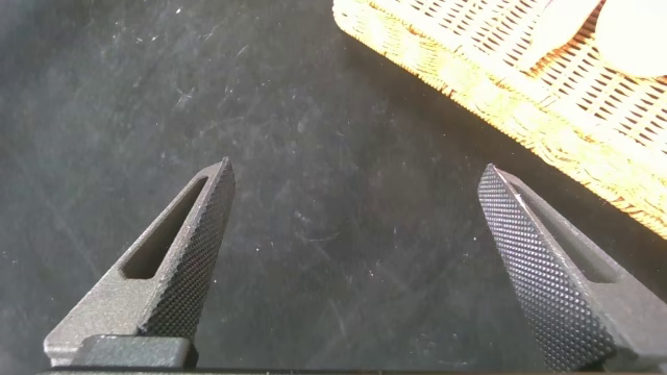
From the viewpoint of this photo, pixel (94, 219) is 320 millimeters away.
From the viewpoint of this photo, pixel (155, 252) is 89 millimeters away.
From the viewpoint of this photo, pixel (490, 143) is 243 millimeters away.
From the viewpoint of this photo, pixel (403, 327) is 237 millimeters away.
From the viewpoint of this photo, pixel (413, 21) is 202 millimeters away.
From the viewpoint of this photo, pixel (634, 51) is 209 millimeters away.
